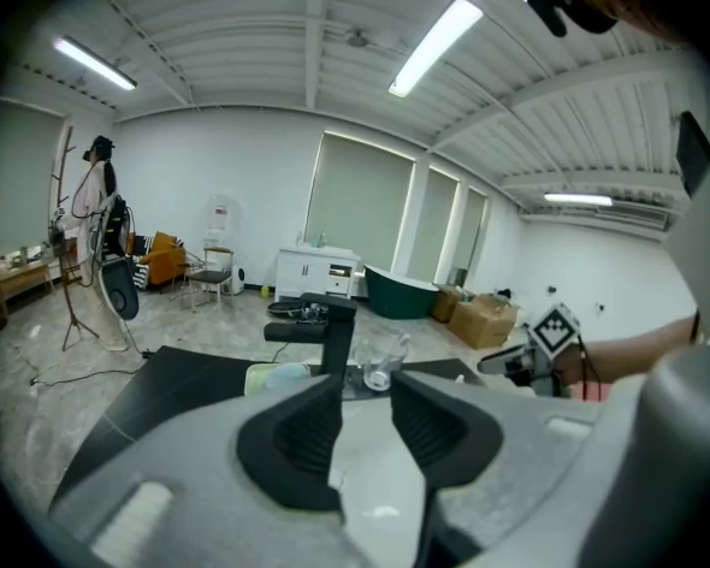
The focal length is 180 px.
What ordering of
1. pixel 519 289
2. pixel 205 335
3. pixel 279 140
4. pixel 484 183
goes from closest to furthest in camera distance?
1. pixel 205 335
2. pixel 279 140
3. pixel 484 183
4. pixel 519 289

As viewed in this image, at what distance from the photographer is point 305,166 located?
230.1cm

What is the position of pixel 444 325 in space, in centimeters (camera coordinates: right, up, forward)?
(139.3, -65.1, 261.0)

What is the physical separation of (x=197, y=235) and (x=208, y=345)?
187.3cm

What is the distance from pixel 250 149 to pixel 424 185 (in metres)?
2.734

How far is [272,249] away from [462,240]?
345.7 centimetres

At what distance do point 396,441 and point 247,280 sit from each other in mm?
2813

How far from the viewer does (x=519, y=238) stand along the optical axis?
11.319ft

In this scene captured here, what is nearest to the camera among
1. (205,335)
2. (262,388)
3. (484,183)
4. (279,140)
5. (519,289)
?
(262,388)

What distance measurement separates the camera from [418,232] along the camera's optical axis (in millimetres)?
3021

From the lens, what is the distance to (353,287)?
286.7 centimetres

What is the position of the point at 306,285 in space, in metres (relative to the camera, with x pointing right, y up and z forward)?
(-0.608, -0.022, 2.231)

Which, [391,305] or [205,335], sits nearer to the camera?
[205,335]

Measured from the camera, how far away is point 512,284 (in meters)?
3.705

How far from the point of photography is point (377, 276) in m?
2.367

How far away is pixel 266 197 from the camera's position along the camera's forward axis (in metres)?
2.290

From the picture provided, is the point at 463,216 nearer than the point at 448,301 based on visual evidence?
No

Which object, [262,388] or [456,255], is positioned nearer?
[262,388]

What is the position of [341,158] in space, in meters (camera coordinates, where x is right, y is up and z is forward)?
(-0.219, 1.881, 2.397)

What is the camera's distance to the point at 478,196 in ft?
10.013

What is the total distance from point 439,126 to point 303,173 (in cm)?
207.6

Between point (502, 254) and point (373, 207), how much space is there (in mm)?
3202

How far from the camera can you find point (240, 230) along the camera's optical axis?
230.3cm
